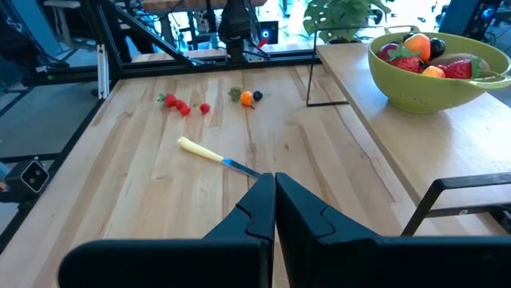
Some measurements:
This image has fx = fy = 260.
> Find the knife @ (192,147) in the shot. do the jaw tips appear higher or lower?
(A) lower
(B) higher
A
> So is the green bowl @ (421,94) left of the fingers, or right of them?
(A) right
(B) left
A
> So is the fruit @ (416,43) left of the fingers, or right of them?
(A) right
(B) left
A
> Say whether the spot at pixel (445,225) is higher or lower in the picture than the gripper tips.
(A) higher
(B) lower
B
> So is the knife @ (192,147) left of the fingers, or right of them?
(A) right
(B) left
B
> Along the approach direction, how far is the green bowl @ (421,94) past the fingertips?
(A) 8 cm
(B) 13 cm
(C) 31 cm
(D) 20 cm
D
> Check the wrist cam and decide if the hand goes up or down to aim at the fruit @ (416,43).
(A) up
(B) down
A
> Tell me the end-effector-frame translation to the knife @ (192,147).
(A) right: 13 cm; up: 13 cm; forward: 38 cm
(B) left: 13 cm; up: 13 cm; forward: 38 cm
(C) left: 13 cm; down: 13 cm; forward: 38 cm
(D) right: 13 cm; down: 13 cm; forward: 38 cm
C
